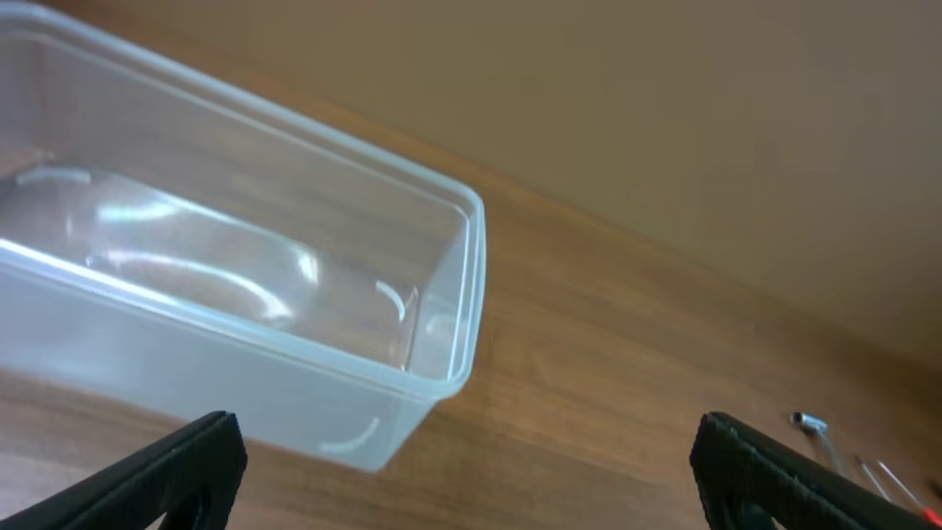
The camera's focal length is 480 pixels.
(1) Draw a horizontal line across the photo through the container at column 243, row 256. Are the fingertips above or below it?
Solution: Below.
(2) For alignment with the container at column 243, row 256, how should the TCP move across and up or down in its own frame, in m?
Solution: Left 0.164 meters, then down 0.072 meters.
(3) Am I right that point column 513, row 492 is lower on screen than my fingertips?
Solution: Yes.
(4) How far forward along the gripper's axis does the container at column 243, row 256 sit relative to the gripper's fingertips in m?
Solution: About 0.239 meters.
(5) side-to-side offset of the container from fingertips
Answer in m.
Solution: Left 0.164 meters.
